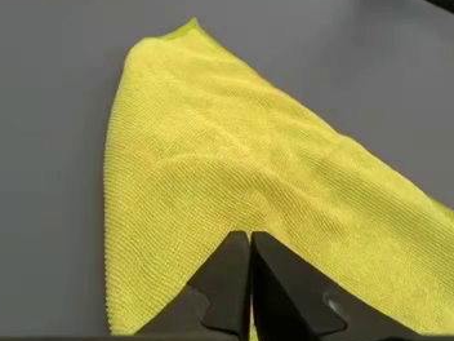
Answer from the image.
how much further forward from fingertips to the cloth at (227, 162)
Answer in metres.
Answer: 0.120 m
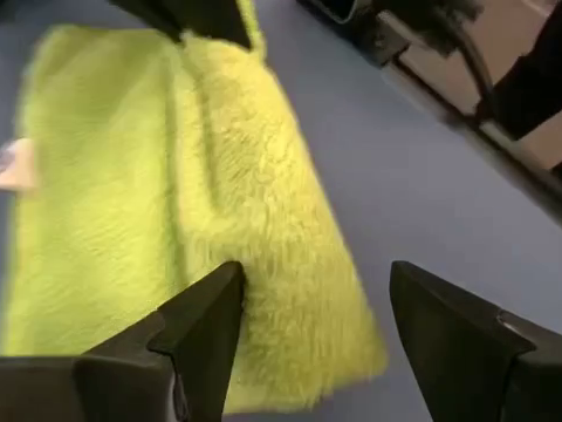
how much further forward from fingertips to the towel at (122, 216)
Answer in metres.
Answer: 0.037 m
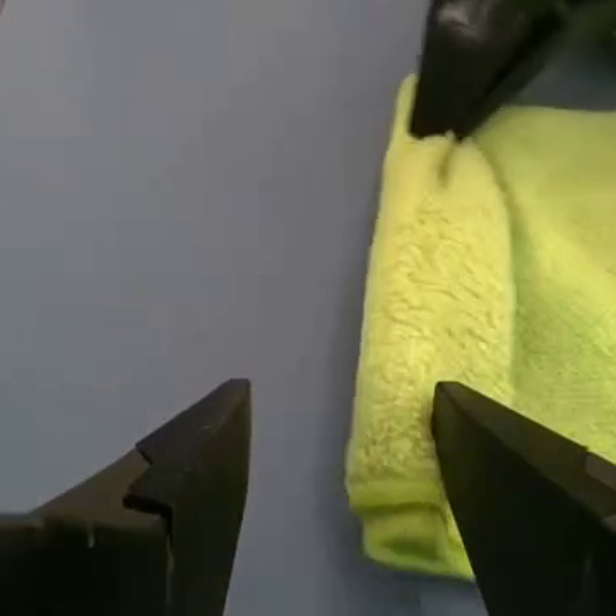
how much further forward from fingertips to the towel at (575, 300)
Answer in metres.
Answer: 0.061 m
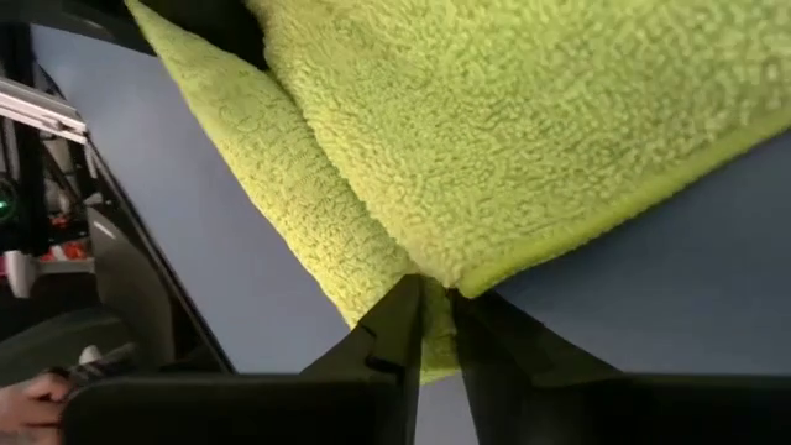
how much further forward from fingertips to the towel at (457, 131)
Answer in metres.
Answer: 0.015 m
